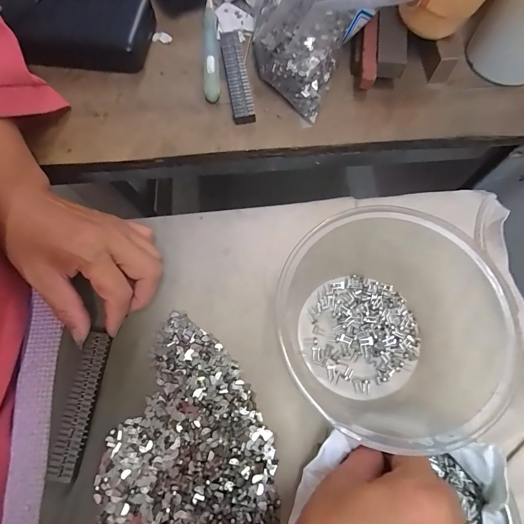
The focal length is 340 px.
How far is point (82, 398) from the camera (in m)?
0.24
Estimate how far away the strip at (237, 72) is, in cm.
30.7
